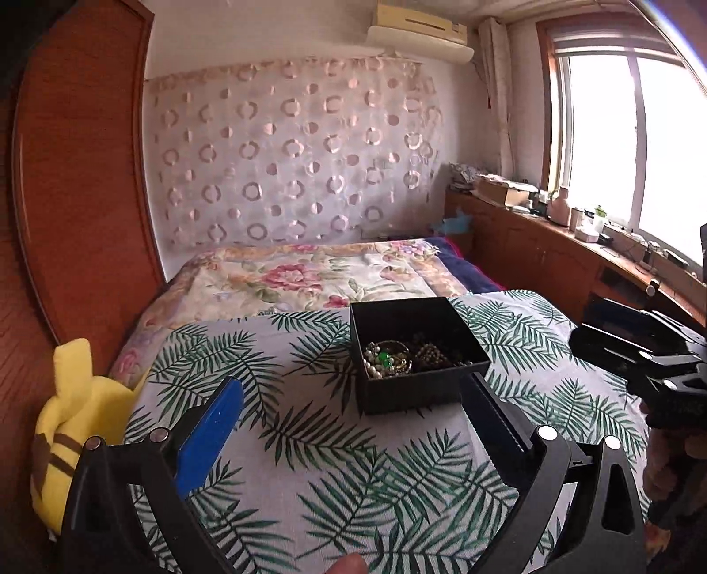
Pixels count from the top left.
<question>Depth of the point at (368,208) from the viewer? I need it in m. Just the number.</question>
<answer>2.09</answer>
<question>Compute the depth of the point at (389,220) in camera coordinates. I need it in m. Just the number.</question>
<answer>2.15</answer>
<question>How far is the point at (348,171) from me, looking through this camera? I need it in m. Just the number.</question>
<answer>1.92</answer>
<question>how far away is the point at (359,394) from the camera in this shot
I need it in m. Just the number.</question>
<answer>0.28</answer>
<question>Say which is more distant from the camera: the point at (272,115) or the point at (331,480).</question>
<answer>point at (272,115)</answer>
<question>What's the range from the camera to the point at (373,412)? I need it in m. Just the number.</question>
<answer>0.25</answer>
